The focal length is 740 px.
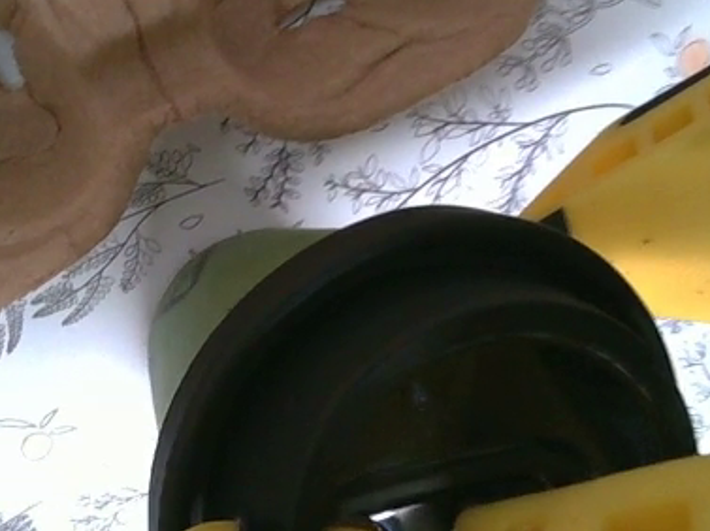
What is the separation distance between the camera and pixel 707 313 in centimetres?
15.6

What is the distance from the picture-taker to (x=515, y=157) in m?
0.235

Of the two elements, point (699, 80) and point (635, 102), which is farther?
point (635, 102)

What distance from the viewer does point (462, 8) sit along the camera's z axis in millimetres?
185

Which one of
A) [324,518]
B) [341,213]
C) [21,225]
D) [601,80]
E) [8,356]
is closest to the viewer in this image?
[324,518]

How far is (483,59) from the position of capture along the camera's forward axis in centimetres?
17.7

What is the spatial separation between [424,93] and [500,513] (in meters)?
0.105

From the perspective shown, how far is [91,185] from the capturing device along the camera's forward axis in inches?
5.90

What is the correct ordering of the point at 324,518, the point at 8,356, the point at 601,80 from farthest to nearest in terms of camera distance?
1. the point at 601,80
2. the point at 8,356
3. the point at 324,518

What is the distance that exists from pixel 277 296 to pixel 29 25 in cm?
9.2

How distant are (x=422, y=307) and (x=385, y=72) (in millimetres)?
90

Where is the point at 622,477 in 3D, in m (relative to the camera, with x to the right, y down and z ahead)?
(0.030, 0.024, 0.087)

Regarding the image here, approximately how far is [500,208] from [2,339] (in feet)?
0.499

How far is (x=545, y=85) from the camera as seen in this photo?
0.773ft

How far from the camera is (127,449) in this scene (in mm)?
203

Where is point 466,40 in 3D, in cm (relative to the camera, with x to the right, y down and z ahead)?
(2.5, -5.2, 17.7)

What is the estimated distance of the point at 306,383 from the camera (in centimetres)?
9.3

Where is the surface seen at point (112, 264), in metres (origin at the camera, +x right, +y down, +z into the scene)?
(-0.067, 0.000, 0.195)

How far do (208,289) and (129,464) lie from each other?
2.49 inches

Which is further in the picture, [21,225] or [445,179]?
[445,179]

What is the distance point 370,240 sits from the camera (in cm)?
10.0
